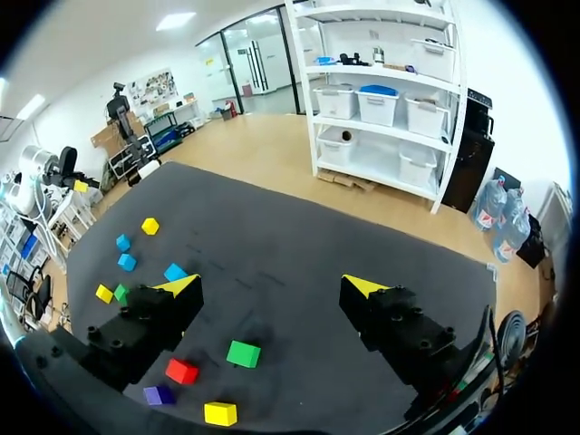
Depth difference? point (152, 141) vs. point (270, 180). I need it in metres.
Answer:
1.01 metres
What's the depth of the green cube located at (242, 354) in this frame? I need it in metres.
Answer:
0.18 metres
Between point (275, 149) and point (238, 89), which is nearer the lens?
Answer:
point (275, 149)
how far away is point (428, 261) from the camera in this shot
I need it in metres.
Answer:
0.24 metres
Which one is closer up, point (178, 175) or point (275, 167)?
Answer:
point (178, 175)
